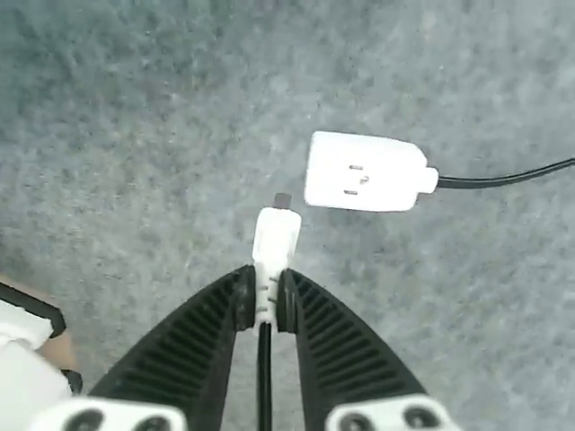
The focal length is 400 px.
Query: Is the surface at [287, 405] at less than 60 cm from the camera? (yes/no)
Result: Yes
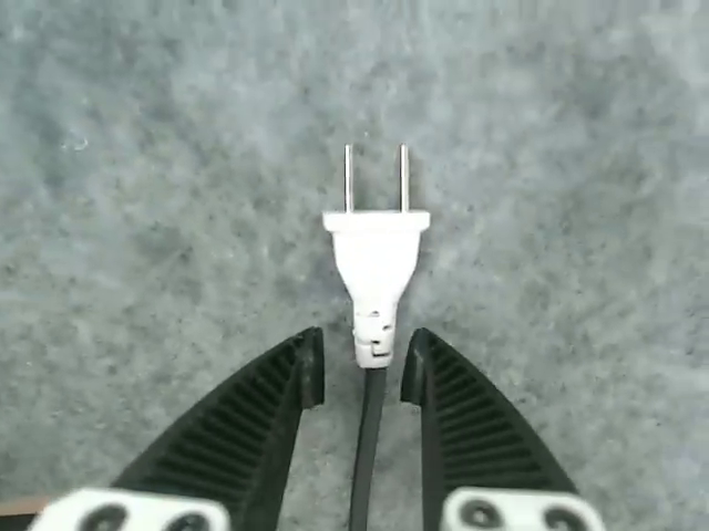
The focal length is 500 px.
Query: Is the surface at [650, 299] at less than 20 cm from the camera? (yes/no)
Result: Yes
